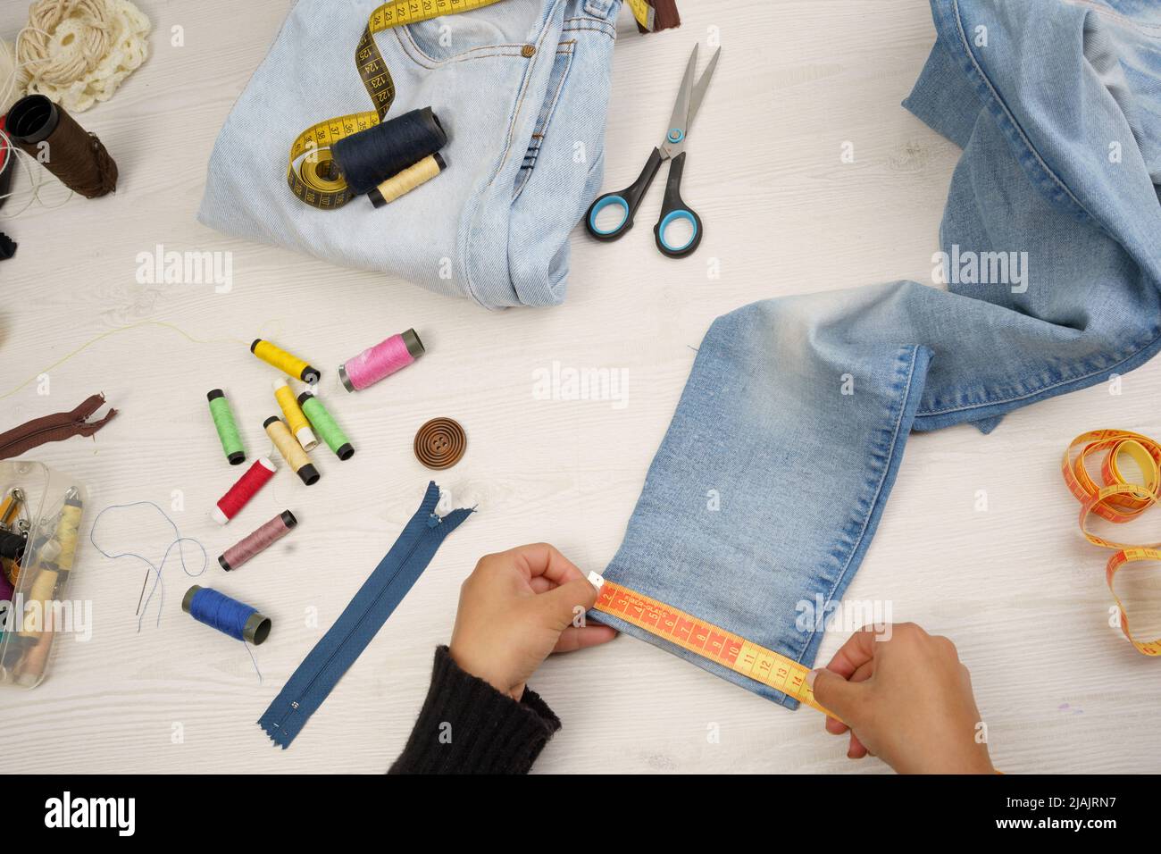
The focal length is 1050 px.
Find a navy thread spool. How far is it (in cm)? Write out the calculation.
Pixel: (388, 149)
Edge pixels: (340, 171), (441, 124)
Apparent span = sqrt((441 - 340)^2 + (171 - 124)^2) = 111 px
True span ≈ 6.6 cm
Depth = focal length * true span / apparent span = 1050 * 6.6 / 111 = 62.4 cm
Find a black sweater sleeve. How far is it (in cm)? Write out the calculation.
Pixel: (474, 726)
Edge pixels: (411, 731), (560, 726)
Apparent span = sqrt((560 - 411)^2 + (731 - 726)^2) = 149 px
True span ≈ 7.8 cm
Depth = focal length * true span / apparent span = 1050 * 7.8 / 149 = 55.0 cm
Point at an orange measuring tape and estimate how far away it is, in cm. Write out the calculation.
Pixel: (705, 640)
Edge pixels: (588, 580), (832, 715)
Apparent span = sqrt((832 - 588)^2 + (715 - 580)^2) = 279 px
True span ≈ 15.2 cm
Depth = focal length * true span / apparent span = 1050 * 15.2 / 279 = 57.2 cm
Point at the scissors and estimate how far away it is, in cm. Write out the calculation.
Pixel: (650, 171)
Edge pixels: (615, 238), (720, 47)
Apparent span = sqrt((720 - 615)^2 + (238 - 47)^2) = 218 px
True span ≈ 13.5 cm
Depth = focal length * true span / apparent span = 1050 * 13.5 / 218 = 65.0 cm
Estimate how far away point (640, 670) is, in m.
0.579
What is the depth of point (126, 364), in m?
0.680
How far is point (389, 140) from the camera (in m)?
0.617
